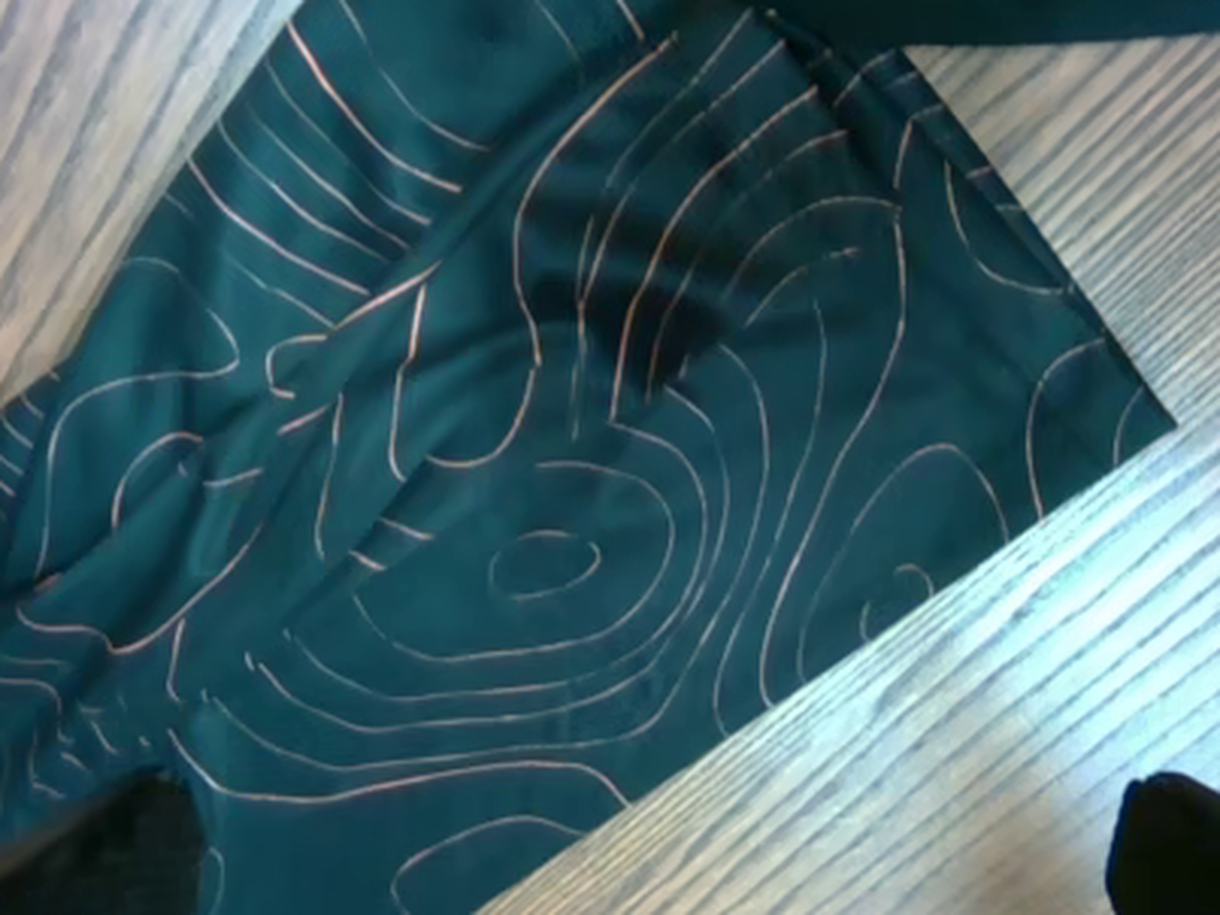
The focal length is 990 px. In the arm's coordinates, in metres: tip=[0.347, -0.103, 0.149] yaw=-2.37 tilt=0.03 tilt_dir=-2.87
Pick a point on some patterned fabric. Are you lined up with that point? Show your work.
Patterned fabric: at (597, 362)
Where the gripper would land: (644, 348)
Error right in the picture ≈ -0.011 m
Error up in the picture ≈ -0.003 m
Picture right, in the arm's axes = (cos(yaw), sin(yaw)) = (cos(-2.37), sin(-2.37)) = (-0.717, -0.697)
Picture up, in the arm's axes = (-sin(yaw), cos(yaw)) = (0.697, -0.717)
Move = error right × picture right + error up × picture up = -0.011 × (-0.717, -0.697) + (-0.003) × (0.697, -0.717) = (0.006, 0.010) m
Target = tip + move = (0.347, -0.103) + (0.006, 0.010) = (0.353, -0.093) m
Length of the move = √(0.006² + 0.010²) = 0.012 m
Lined up (within 0.02 m)? 0.012 < 0.02, so yes
